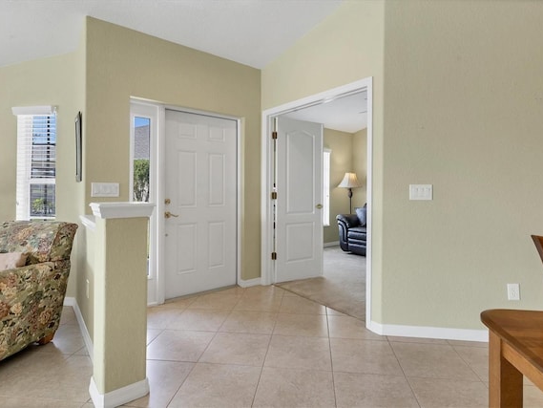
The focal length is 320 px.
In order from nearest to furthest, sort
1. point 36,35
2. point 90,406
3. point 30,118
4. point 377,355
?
point 90,406 → point 377,355 → point 36,35 → point 30,118

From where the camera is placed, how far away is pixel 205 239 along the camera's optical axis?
3588mm

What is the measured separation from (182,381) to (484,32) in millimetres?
3169

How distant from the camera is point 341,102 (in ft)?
16.3

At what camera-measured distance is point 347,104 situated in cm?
513

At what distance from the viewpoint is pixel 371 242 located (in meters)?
2.60

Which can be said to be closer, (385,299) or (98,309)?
(98,309)

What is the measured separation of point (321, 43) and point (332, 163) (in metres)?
3.85

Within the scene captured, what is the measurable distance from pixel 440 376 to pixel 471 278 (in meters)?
0.83

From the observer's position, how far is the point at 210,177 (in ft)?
11.8

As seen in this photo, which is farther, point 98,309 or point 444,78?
point 444,78

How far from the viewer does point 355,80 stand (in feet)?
8.94

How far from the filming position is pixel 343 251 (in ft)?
20.1

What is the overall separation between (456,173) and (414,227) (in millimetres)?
516

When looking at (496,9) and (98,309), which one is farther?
(496,9)

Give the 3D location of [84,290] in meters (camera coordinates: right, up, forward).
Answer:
(-1.48, -0.69, 2.54)

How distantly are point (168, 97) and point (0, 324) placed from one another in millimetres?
2243

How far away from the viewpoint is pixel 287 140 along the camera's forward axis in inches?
156

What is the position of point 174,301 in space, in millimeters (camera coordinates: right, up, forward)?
(-1003, -1006, 3287)

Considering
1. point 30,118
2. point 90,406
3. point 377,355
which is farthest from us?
point 30,118

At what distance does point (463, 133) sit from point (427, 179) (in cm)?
43

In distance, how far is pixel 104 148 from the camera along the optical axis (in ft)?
9.19

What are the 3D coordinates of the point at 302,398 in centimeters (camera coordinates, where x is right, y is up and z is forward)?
(17, -106, 171)
